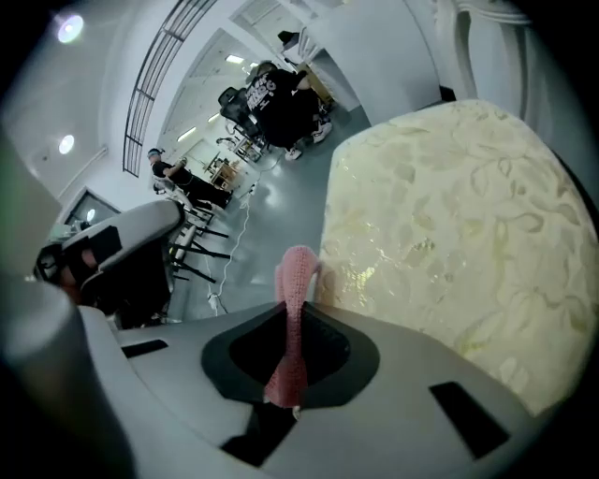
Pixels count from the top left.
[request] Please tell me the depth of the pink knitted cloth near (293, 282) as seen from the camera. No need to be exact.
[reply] 10 cm
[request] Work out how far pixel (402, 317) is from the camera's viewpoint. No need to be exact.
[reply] 7 cm
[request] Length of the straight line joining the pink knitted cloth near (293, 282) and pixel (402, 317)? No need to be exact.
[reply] 8 cm
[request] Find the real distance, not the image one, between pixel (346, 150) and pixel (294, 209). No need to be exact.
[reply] 82 cm
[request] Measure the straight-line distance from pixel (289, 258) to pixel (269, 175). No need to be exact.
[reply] 172 cm
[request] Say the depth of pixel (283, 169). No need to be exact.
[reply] 142 cm
